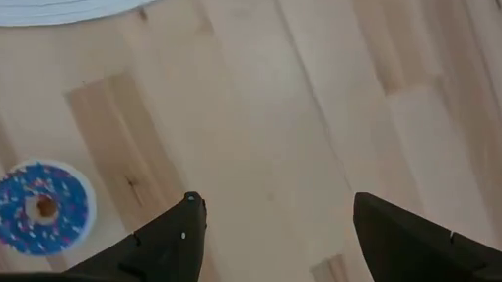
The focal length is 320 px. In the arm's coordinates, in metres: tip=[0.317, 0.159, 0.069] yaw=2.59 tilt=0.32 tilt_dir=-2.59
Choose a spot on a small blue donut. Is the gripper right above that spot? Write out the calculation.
Small blue donut: at (39, 207)
Spot straight below the gripper: (248, 172)
Offset right in the image: about -0.104 m
Offset up in the image: about -0.012 m
Image right, in the arm's axes = (cos(yaw), sin(yaw)) = (cos(2.59), sin(2.59)) = (-0.852, 0.524)
Image up, in the arm's axes = (-sin(yaw), cos(yaw)) = (-0.524, -0.852)
Move = offset right * image right + offset up * image up = -0.104 * (-0.852, 0.524) + (-0.012) * (-0.524, -0.852) = (0.095, -0.044) m
New position = tip + move = (0.317, 0.159) + (0.095, -0.044) = (0.412, 0.115) m
Length of the move = sqrt(0.095^2 + (-0.044)^2) = 0.105 m
Lined up (within 0.02 m)? 0.105 >= 0.02, so no
